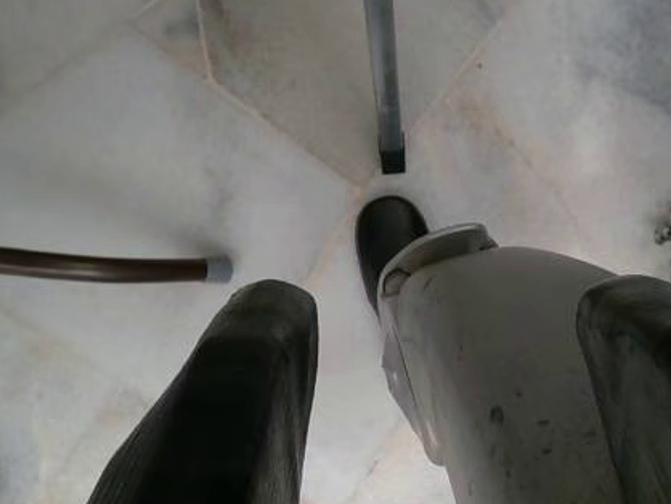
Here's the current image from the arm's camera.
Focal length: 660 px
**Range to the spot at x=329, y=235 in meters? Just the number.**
0.624

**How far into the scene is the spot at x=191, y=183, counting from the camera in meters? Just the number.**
0.627

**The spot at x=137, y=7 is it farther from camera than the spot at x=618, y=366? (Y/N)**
Y

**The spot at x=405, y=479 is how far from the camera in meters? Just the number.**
0.646

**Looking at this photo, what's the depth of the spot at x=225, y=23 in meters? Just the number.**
0.607

